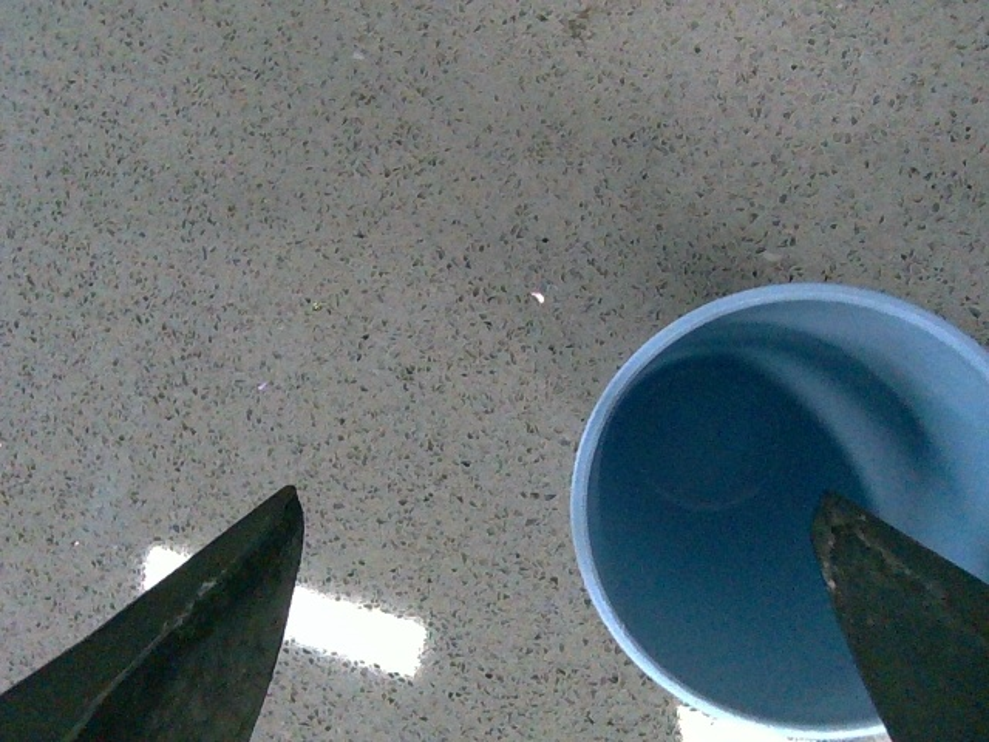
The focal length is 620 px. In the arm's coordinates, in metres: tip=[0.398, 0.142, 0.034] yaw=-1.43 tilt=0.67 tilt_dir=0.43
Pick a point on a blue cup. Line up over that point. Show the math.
Blue cup: at (781, 394)
Spot straight below the gripper: (551, 506)
Gap right in the picture ≈ 0.063 m
Gap up in the picture ≈ 0.028 m
Picture right, in the arm's axes = (cos(yaw), sin(yaw)) = (cos(-1.43), sin(-1.43)) = (0.140, -0.990)
Picture up, in the arm's axes = (-sin(yaw), cos(yaw)) = (0.990, 0.140)
Move = gap right × picture right + gap up × picture up = 0.063 × (0.140, -0.990) + 0.028 × (0.990, 0.140) = (0.037, -0.058) m
New position = tip + move = (0.398, 0.142) + (0.037, -0.058) = (0.435, 0.084) m
Distance to move = √(0.037² + (-0.058)²) = 0.069 m
Lined up already (within 0.02 m)? 0.069 ≥ 0.02, so no
